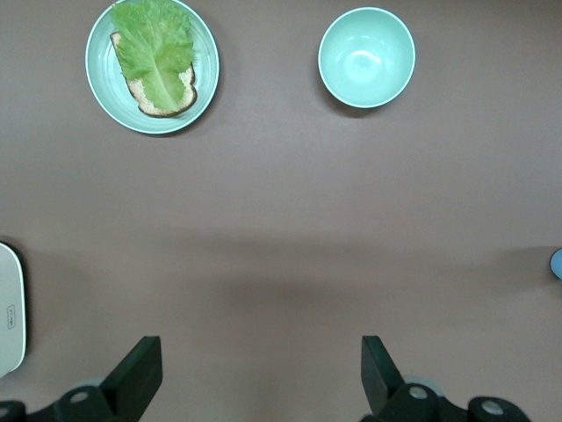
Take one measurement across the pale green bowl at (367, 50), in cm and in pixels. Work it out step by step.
Physical size: about 13.6 cm
Edges: (318, 57), (414, 57)
Size in the image = 414 - 318 = 96 px
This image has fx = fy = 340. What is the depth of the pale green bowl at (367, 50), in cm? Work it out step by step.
Distance from the camera = focal length * physical size / size in the image = 340 * 13.6 / 96 = 48.2 cm
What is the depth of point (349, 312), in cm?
58.4
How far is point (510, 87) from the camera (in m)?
0.53
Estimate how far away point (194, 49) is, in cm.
51.7
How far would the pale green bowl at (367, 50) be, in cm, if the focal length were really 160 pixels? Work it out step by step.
Distance from the camera = focal length * physical size / size in the image = 160 * 13.6 / 96 = 22.7 cm
